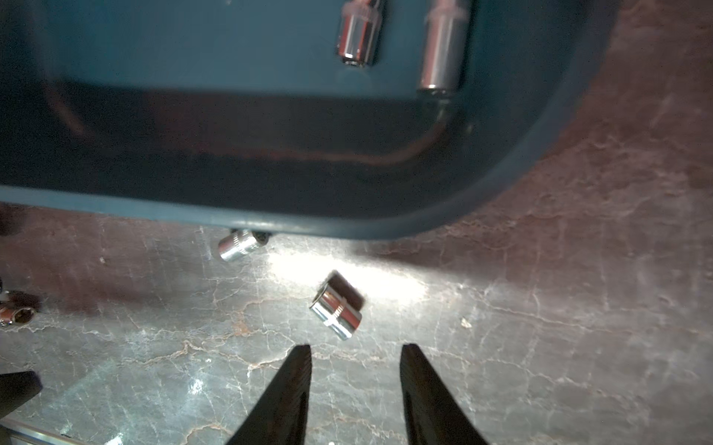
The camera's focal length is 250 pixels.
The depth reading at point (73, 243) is 17.1 cm.
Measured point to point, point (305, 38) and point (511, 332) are 17.4 cm apart.
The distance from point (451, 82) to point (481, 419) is 17.6 cm.
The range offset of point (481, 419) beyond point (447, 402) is 8.4 cm.
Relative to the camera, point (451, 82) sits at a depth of 9.7 cm.
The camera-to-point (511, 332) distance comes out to 13.5 cm.
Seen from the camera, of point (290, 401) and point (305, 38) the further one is point (305, 38).
